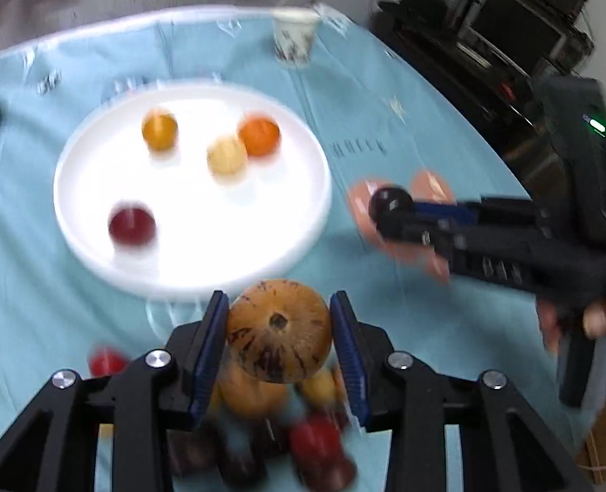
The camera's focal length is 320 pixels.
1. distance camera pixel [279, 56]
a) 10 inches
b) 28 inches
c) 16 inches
c
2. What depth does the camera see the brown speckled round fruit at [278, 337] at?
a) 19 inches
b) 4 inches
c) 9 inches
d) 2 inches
b
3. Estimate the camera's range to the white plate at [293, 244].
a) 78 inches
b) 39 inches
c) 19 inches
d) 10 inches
d
